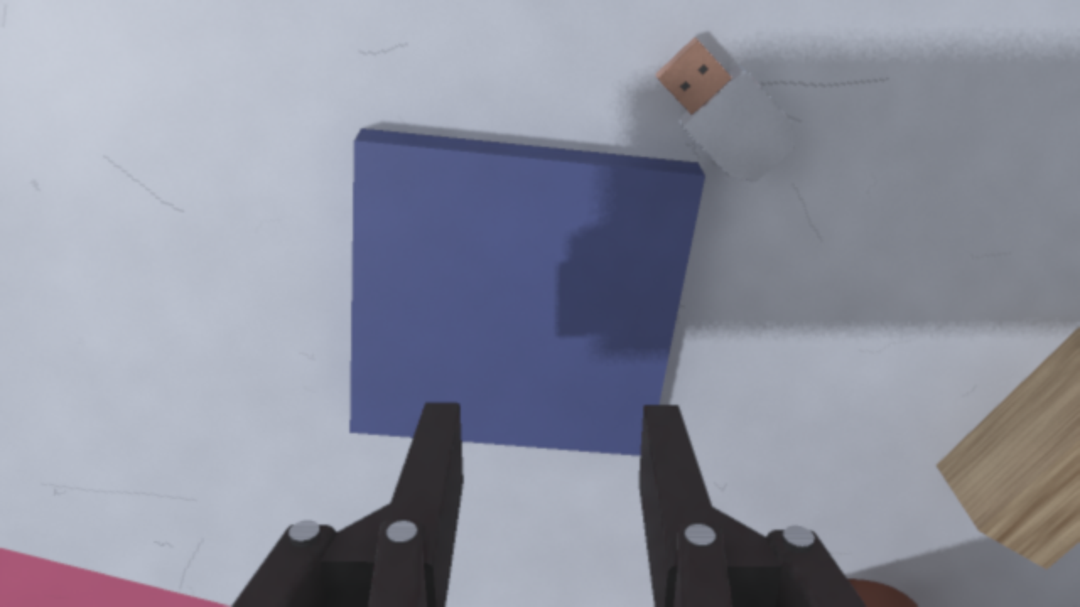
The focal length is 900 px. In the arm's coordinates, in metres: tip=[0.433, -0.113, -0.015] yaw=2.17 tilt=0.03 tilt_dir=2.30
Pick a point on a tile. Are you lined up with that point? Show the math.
Tile: at (515, 287)
Going straight down, the gripper lands at: (546, 323)
Error right in the picture ≈ -0.008 m
Error up in the picture ≈ 0.010 m
Picture right, in the arm's axes = (cos(yaw), sin(yaw)) = (cos(2.17), sin(2.17)) = (-0.564, 0.826)
Picture up, in the arm's axes = (-sin(yaw), cos(yaw)) = (-0.826, -0.564)
Move = error right × picture right + error up × picture up = -0.008 × (-0.564, 0.826) + 0.010 × (-0.826, -0.564) = (-0.004, -0.012) m
Target = tip + move = (0.433, -0.113) + (-0.004, -0.012) = (0.429, -0.125) m
Distance to move = √((-0.004)² + (-0.012)²) = 0.013 m
Lined up (within 0.02 m)? 0.013 < 0.02, so yes
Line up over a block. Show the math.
Block: at (1026, 462)
Going straight down, the gripper lands at: (546, 323)
Error right in the picture ≈ 0.123 m
Error up in the picture ≈ -0.036 m
Picture right, in the arm's axes = (cos(yaw), sin(yaw)) = (cos(2.17), sin(2.17)) = (-0.564, 0.826)
Picture up, in the arm's axes = (-sin(yaw), cos(yaw)) = (-0.826, -0.564)
Move = error right × picture right + error up × picture up = 0.123 × (-0.564, 0.826) + (-0.036) × (-0.826, -0.564) = (-0.040, 0.122) m
Target = tip + move = (0.433, -0.113) + (-0.040, 0.122) = (0.393, 0.009) m
Distance to move = √((-0.040)² + 0.122²) = 0.128 m
Lined up to begin with (within 0.02 m)? 0.128 ≥ 0.02, so no
